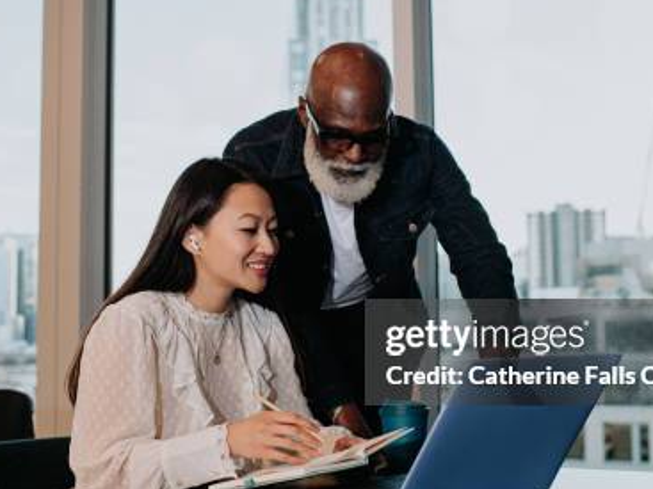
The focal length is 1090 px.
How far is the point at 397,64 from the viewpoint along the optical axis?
3340 mm

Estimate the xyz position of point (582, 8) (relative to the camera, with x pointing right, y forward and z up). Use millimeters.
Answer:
(728, 3142, 674)

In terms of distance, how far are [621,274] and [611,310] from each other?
0.10 meters

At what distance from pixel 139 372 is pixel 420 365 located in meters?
1.52

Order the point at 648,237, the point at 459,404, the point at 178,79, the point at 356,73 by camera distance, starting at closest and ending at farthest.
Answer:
1. the point at 459,404
2. the point at 356,73
3. the point at 648,237
4. the point at 178,79

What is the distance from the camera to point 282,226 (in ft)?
7.90

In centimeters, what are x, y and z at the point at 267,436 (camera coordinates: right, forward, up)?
(-8, 155, -27)

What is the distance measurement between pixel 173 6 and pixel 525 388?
113 inches

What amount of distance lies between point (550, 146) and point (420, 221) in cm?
78

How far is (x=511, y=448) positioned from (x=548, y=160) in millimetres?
1837

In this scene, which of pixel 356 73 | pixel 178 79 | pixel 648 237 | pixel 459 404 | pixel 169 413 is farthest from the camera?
pixel 178 79

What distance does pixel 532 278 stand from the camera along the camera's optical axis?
3141 mm

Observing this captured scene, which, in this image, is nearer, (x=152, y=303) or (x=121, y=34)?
(x=152, y=303)

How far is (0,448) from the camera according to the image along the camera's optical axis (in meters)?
2.07

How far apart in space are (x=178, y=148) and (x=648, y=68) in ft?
5.36

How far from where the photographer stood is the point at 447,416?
125 centimetres

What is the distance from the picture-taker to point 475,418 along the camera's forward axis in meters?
1.29

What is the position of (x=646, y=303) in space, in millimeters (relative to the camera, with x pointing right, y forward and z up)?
(858, 2974, -157)

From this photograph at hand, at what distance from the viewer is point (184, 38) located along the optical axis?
12.7 ft

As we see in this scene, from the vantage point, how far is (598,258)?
3064 millimetres

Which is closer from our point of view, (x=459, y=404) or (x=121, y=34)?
(x=459, y=404)

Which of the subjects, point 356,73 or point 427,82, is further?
point 427,82

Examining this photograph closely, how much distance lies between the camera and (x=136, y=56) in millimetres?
4030
